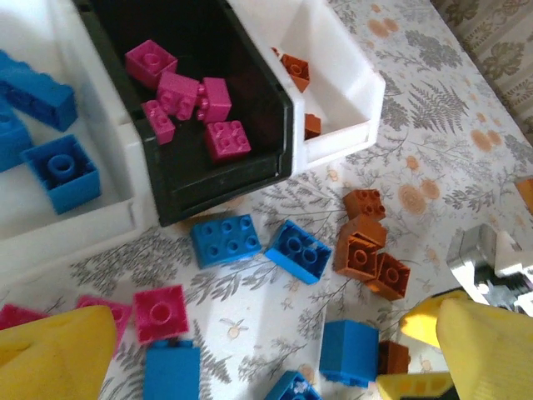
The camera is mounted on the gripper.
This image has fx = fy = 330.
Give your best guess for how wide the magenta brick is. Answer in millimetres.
roughly 31 millimeters
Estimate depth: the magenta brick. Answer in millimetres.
roughly 210 millimeters
